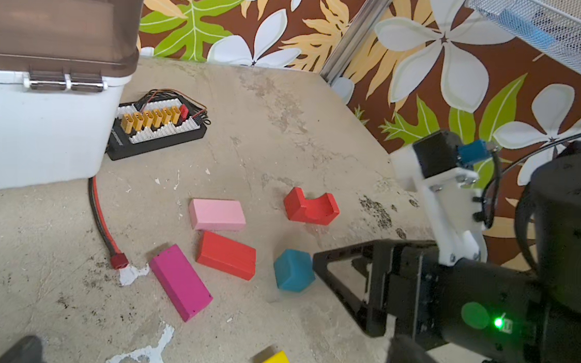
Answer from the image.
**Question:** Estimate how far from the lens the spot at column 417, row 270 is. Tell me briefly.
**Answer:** 26.1 centimetres, roughly.

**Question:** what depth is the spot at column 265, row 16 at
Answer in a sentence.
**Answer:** It's about 64.4 centimetres away.

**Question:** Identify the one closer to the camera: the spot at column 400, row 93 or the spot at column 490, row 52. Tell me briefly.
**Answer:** Should be the spot at column 490, row 52.

